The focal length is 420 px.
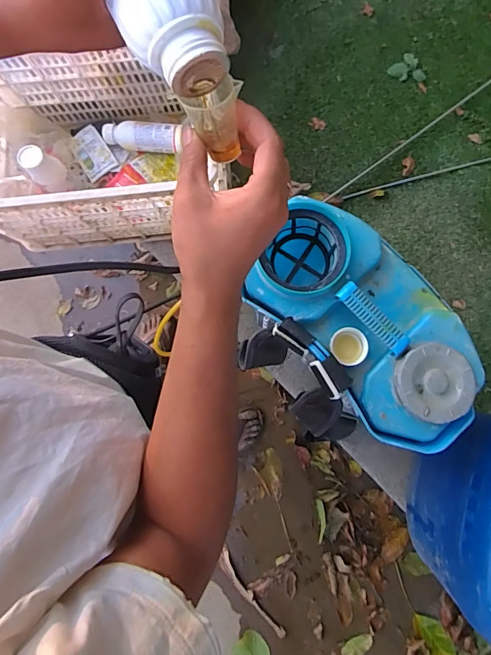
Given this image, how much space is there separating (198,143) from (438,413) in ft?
1.341

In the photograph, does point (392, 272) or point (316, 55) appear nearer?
point (392, 272)

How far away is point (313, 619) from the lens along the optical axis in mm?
1312

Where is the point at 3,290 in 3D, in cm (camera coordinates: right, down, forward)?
(-79.3, -14.0, 148.5)

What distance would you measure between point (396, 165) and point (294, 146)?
0.285 metres

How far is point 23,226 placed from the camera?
931 millimetres

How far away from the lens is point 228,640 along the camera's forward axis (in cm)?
131.5

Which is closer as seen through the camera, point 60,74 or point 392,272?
point 392,272

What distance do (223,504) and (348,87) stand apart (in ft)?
3.770

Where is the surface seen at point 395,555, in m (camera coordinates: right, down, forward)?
(0.467, 0.682, 1.311)

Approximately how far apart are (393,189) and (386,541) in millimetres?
1052

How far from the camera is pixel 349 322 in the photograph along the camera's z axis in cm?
55.8

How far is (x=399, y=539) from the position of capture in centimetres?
132.0

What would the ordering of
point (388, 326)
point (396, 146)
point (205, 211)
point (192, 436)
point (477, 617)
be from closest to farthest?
point (205, 211) → point (192, 436) → point (388, 326) → point (477, 617) → point (396, 146)

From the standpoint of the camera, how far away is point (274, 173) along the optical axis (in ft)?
0.933

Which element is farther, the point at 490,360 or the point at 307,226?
the point at 490,360

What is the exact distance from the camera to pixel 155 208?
87.5cm

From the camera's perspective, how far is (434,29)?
108.8 centimetres

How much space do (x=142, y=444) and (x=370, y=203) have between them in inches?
35.50

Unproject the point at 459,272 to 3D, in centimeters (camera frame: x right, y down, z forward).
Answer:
(55.6, -14.6, 101.2)

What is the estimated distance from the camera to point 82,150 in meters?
1.076

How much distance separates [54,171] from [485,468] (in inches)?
39.84

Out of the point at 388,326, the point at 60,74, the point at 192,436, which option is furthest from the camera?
the point at 60,74
